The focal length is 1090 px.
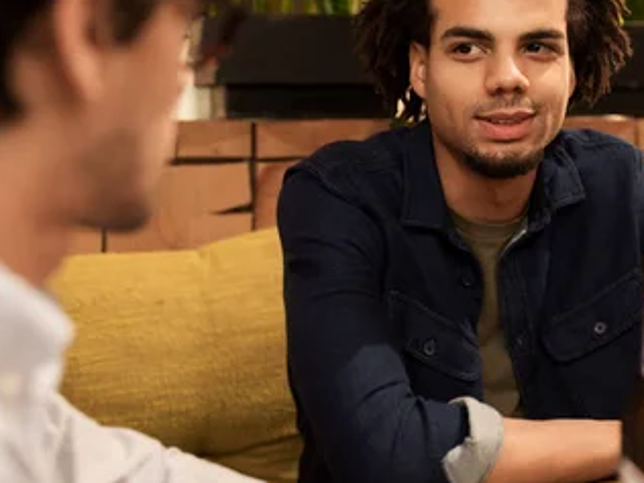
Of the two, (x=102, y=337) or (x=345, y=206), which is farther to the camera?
(x=102, y=337)

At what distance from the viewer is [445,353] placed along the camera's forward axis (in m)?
1.40

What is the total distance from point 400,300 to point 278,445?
1.60 feet

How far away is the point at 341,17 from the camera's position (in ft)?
7.01

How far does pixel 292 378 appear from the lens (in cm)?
152

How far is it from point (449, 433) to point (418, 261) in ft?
1.12

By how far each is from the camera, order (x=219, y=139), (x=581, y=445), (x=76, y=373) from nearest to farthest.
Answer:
(x=581, y=445), (x=76, y=373), (x=219, y=139)

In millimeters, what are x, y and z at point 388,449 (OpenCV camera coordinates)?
(69, 213, 1134)

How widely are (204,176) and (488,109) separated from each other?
755 mm

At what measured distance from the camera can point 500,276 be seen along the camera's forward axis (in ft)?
4.84

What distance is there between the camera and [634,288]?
147 cm

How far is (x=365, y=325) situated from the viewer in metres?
1.26

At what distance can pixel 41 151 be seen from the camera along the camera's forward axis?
22.0 inches

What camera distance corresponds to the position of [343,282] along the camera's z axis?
1308 mm

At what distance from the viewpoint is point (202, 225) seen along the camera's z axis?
2.09 meters

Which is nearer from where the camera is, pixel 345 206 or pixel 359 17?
pixel 345 206

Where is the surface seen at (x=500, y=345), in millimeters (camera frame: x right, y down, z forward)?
(245, 143, 1494)

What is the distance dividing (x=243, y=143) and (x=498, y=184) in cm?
70

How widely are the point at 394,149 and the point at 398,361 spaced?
41cm

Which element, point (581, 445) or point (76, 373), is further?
point (76, 373)

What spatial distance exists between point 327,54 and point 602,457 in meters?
1.19

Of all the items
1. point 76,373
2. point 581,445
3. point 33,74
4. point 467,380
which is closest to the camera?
point 33,74

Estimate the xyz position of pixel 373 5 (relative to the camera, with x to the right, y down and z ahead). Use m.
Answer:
(0.08, -0.38, 1.74)
